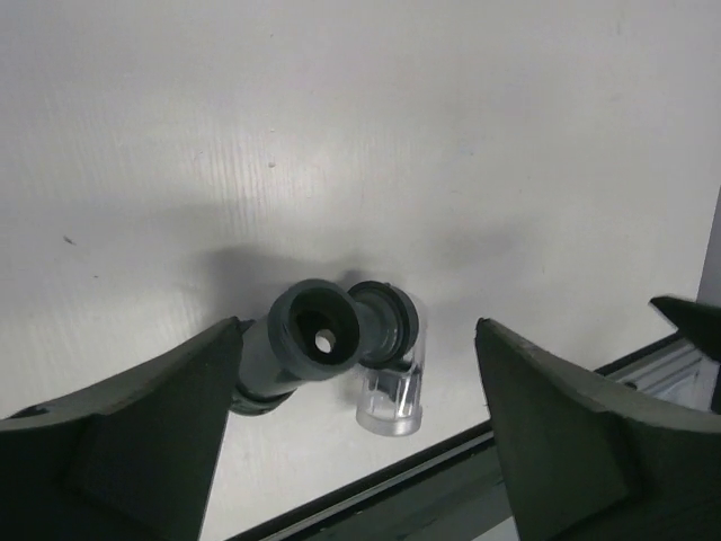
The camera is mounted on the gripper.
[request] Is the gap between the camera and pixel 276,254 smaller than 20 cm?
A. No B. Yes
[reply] A.
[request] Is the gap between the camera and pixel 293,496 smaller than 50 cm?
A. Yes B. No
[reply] A.
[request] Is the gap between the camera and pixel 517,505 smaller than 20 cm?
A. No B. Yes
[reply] B.
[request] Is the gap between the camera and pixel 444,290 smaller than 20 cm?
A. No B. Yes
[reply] A.
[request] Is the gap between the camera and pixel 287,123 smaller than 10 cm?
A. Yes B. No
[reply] B.
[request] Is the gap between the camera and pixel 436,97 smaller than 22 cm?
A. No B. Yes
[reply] A.
